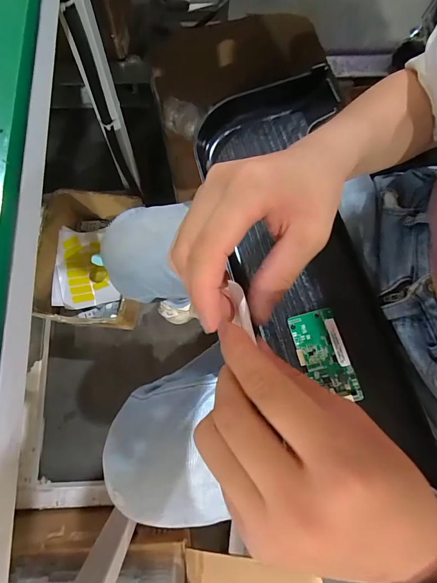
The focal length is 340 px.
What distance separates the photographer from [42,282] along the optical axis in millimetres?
860

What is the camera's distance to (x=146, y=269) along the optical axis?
1.405ft

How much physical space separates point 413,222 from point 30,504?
960mm

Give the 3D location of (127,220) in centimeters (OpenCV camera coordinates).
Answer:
(-12.2, -9.7, 43.7)

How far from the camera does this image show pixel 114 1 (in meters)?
0.982

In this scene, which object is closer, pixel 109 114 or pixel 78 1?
pixel 78 1

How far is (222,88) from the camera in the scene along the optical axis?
3.074 ft

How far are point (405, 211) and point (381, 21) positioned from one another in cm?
117.5

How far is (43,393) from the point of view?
2.870 feet

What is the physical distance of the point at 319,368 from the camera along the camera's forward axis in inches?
14.97

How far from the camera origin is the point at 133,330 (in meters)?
0.978

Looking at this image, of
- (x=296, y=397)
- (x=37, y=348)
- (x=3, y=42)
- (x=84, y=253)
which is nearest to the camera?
(x=296, y=397)

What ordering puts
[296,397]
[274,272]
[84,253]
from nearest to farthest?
1. [296,397]
2. [274,272]
3. [84,253]

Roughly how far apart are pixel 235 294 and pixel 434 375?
260 mm

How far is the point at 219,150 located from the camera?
1.432 ft

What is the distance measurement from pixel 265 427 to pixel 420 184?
1.246 ft

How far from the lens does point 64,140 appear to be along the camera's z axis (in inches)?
47.51

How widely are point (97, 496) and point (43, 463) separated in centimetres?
16.4

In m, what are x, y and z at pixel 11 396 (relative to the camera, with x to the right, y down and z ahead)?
(-0.147, 0.073, 0.238)

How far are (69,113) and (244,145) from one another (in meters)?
0.981

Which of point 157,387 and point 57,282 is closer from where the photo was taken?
point 157,387

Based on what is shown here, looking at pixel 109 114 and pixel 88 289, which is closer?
pixel 109 114

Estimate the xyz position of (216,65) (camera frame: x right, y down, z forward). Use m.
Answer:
(-0.009, -0.610, 0.864)
